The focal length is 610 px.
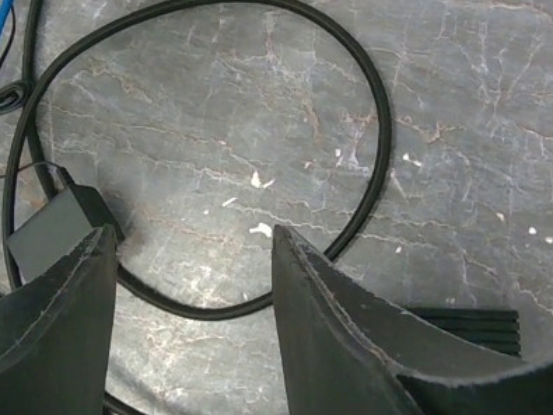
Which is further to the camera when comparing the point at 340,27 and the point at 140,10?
the point at 140,10

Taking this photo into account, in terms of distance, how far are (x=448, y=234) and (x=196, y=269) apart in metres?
0.120

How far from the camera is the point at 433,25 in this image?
0.970 ft

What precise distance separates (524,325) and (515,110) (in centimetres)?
9.4

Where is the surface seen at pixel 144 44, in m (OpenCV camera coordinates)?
(-0.075, -0.092, 0.331)

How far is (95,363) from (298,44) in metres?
0.233

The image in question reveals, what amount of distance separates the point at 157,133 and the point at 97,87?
0.162 feet

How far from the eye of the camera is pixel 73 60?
0.341 metres

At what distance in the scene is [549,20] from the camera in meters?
0.284

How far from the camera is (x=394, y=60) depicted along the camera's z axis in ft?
0.977

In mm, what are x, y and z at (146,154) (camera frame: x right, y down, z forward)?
(-71, -28, 322)

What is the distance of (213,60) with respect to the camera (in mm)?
320

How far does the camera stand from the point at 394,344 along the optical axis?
0.081 m

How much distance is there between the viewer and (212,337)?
300 mm

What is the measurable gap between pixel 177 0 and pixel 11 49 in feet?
0.373

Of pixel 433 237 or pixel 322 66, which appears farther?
pixel 322 66

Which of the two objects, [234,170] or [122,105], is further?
[122,105]

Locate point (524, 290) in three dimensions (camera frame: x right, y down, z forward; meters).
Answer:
(0.103, 0.035, 0.272)

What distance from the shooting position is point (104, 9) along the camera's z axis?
1.119 feet

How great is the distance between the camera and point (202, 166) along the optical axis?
31.3 cm

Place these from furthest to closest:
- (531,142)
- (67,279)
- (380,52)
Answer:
1. (380,52)
2. (531,142)
3. (67,279)

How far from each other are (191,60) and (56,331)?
25.9 cm

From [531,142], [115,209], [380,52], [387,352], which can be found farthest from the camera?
[115,209]
